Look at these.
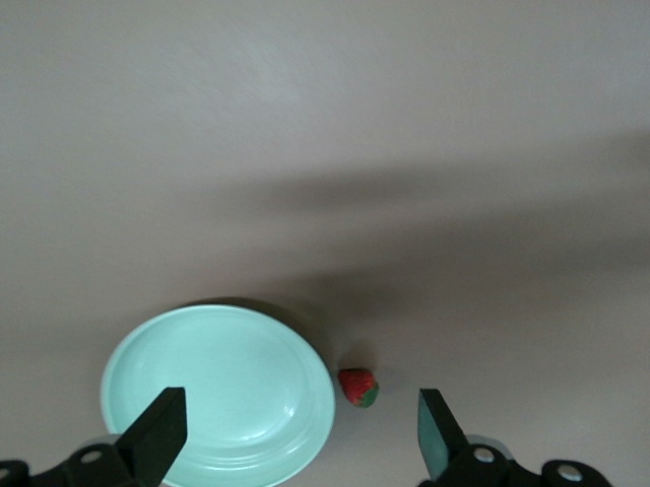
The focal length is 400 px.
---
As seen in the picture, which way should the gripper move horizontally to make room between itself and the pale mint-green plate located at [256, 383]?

right

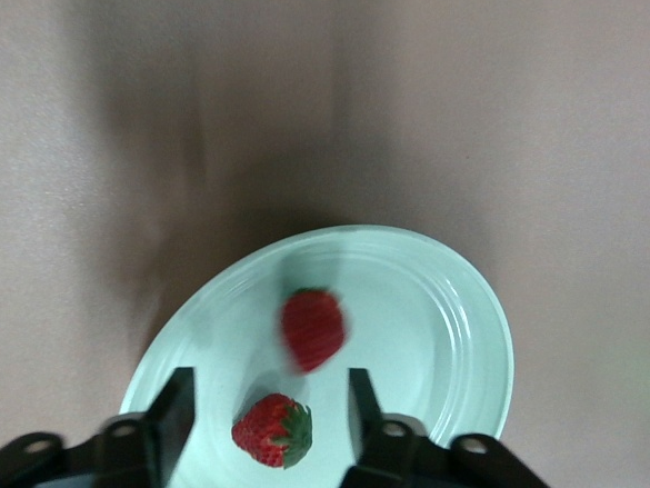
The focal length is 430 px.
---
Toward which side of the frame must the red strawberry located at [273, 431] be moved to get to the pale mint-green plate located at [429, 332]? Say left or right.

right

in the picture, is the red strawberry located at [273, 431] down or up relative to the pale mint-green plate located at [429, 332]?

down

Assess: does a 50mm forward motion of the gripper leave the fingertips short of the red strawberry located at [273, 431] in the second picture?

no

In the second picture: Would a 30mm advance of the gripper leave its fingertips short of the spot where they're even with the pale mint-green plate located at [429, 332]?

yes

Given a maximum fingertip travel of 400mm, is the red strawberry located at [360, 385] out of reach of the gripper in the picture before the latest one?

no

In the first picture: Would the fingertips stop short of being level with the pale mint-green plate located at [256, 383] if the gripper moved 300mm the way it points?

no

